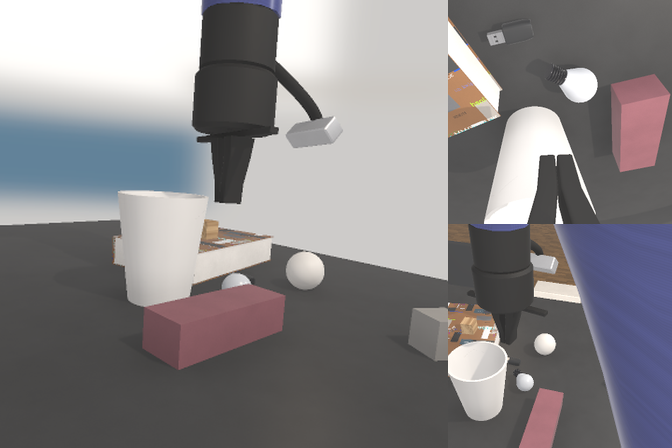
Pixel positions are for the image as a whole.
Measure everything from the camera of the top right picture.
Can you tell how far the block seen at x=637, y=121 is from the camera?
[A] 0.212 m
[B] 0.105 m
[A] 0.212 m
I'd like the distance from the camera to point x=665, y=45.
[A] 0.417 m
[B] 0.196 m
[B] 0.196 m
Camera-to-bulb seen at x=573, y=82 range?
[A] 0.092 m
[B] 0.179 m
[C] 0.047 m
[B] 0.179 m
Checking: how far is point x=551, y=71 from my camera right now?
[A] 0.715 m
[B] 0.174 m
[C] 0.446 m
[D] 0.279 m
[B] 0.174 m
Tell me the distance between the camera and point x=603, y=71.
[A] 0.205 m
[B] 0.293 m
[A] 0.205 m
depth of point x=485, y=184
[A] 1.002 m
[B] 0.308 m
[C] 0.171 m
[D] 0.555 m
[B] 0.308 m
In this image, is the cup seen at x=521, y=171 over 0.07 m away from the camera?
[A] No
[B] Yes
[B] Yes
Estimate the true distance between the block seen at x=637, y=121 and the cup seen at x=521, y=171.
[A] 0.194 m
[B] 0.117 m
[B] 0.117 m
